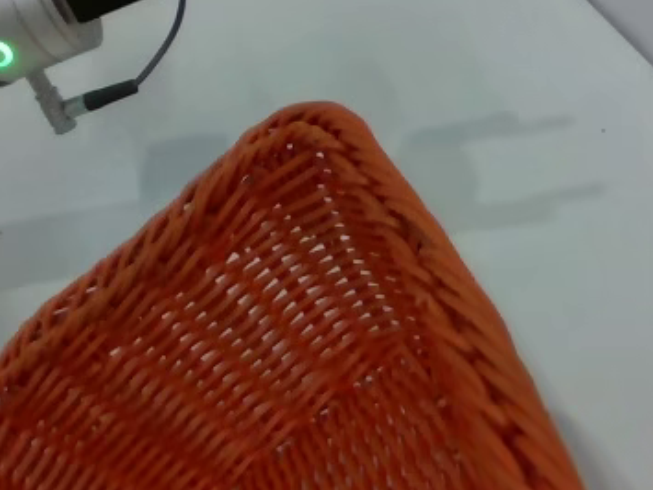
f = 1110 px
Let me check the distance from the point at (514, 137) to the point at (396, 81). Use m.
0.102

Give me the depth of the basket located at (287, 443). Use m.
0.475

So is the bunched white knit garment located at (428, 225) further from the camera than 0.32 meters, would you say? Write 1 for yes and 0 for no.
bunched white knit garment not visible

